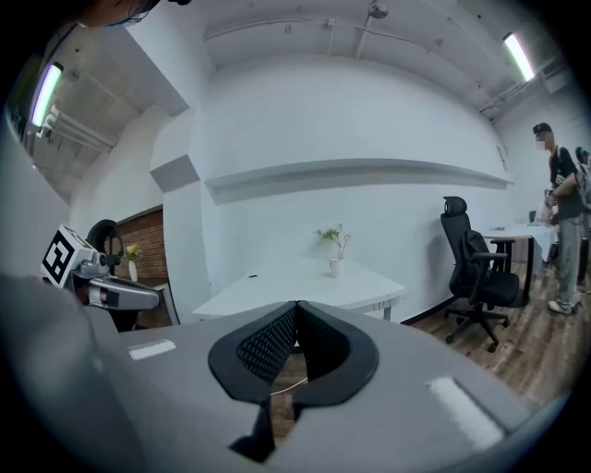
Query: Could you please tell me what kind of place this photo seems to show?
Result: An office room
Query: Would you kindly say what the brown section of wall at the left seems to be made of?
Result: It seems to be made of brick.
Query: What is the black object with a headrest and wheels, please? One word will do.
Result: Chair
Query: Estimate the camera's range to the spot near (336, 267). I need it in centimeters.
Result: Approx. 67.2 cm
